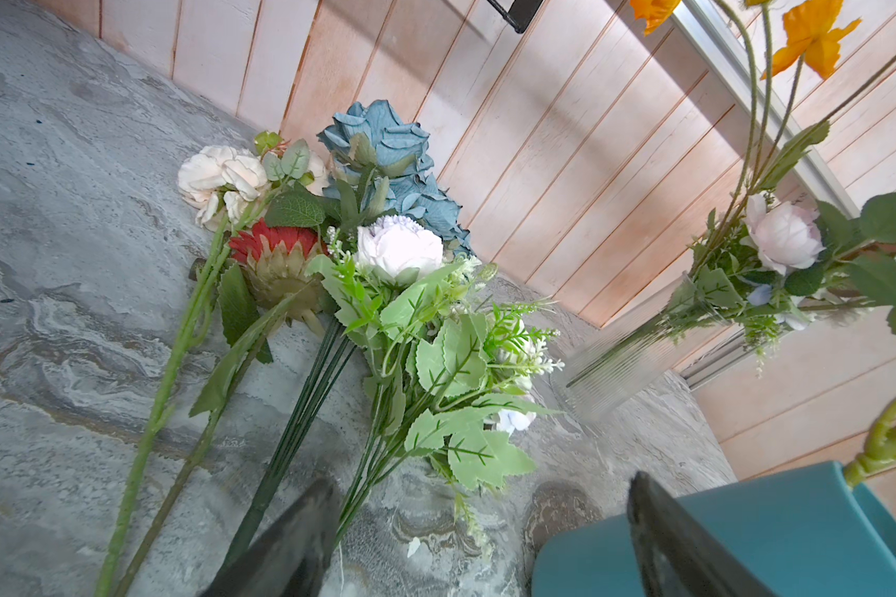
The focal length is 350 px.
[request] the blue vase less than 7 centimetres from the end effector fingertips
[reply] no
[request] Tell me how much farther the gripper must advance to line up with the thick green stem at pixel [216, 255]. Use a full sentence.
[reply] Along where the gripper points, the separation between its tips and the thick green stem at pixel [216, 255] is 19.0 centimetres.
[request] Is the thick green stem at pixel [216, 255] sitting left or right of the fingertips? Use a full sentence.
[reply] The thick green stem at pixel [216, 255] is positioned to the gripper's left.
